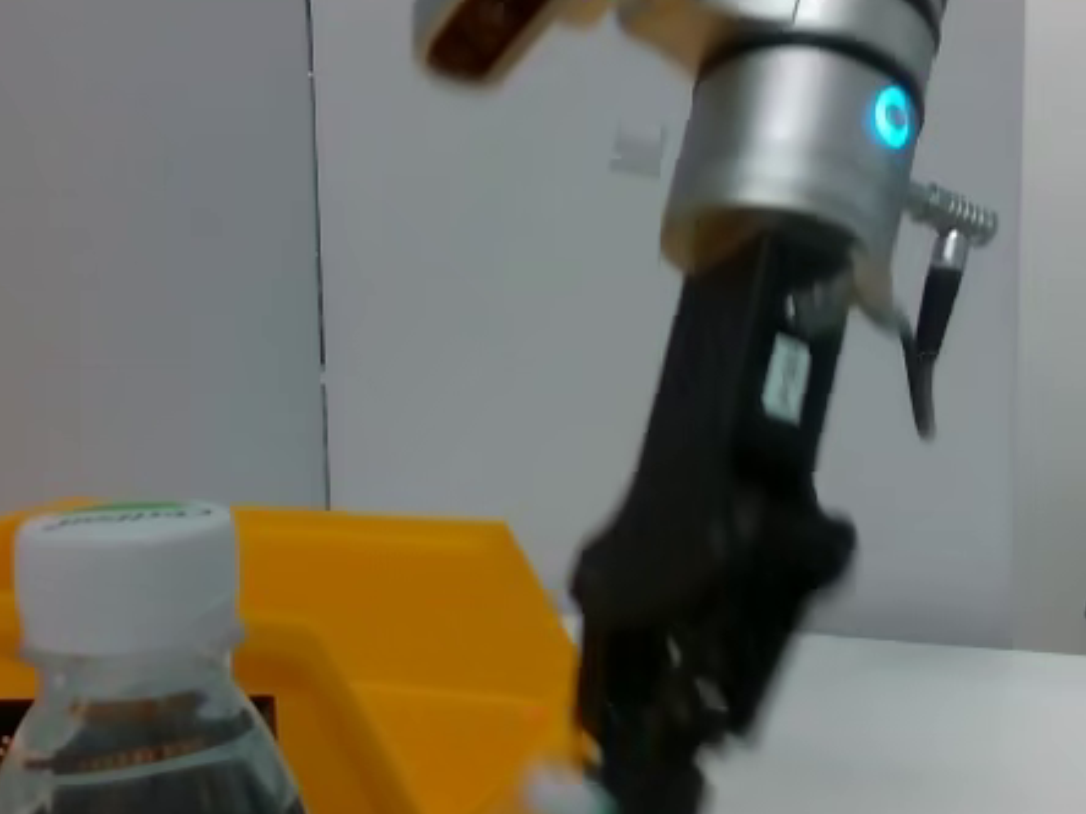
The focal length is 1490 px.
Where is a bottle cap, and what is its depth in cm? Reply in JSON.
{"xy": [138, 578], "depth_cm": 21.0}
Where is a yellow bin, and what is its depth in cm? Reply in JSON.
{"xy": [409, 646], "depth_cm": 52.1}
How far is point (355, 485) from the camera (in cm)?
92.7
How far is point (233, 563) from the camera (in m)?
0.22
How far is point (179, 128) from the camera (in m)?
0.78
